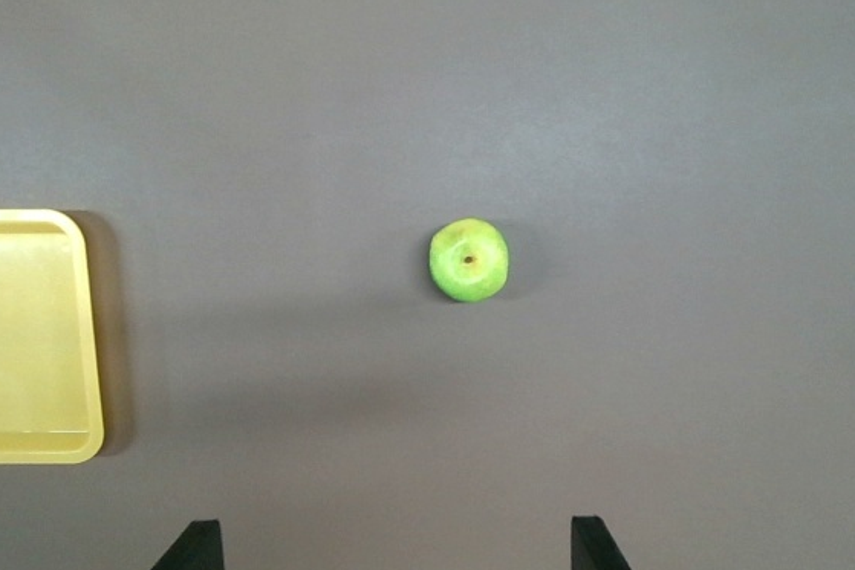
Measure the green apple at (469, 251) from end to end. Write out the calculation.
Actual size ≈ 7.7 cm
Edges: (469, 217), (469, 301)
Apparent size = 301 - 217 = 84 px
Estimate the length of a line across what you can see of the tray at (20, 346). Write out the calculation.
Actual size ≈ 26.0 cm
Edges: (23, 210), (23, 462)
Apparent size = 462 - 210 = 252 px
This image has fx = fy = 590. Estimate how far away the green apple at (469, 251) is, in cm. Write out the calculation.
Distance from the camera = focal length · actual size / apparent size = 590 · 7.7 / 84 = 54.1 cm
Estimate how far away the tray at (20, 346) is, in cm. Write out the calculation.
Distance from the camera = focal length · actual size / apparent size = 590 · 26.0 / 252 = 60.9 cm
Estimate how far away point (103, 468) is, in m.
0.650
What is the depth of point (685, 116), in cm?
57.5
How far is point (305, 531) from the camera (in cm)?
65.8
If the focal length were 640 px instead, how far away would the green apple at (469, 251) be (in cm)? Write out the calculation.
Distance from the camera = focal length · actual size / apparent size = 640 · 7.7 / 84 = 58.7 cm
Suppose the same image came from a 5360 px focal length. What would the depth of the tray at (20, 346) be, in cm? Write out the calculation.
Distance from the camera = focal length · actual size / apparent size = 5360 · 26.0 / 252 = 553.0 cm
